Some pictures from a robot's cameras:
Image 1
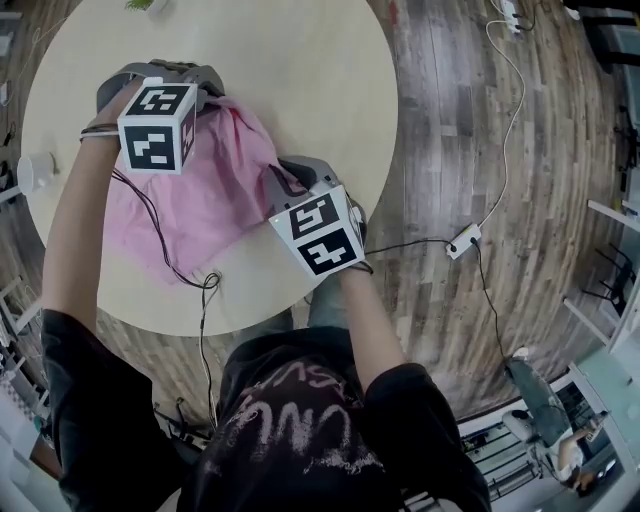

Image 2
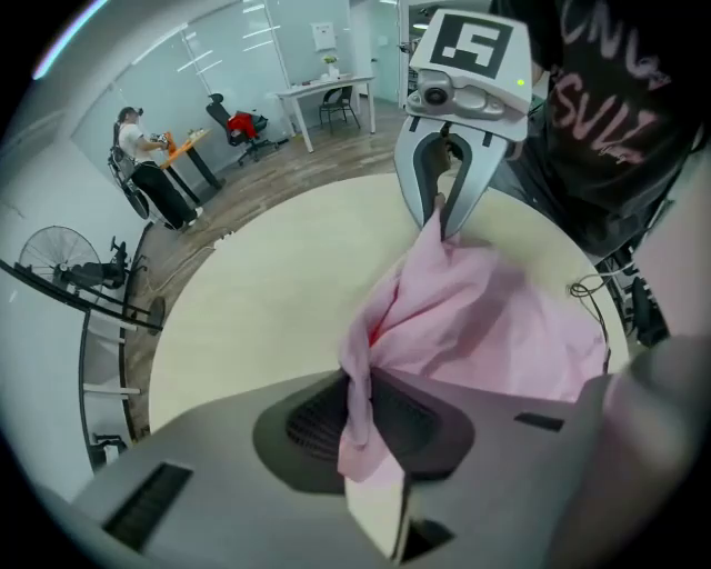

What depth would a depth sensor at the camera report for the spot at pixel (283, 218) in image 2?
23.8cm
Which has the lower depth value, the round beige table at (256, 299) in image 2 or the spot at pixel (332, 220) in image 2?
The round beige table at (256, 299) in image 2
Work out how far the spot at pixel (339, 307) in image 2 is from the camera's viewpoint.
17.7cm
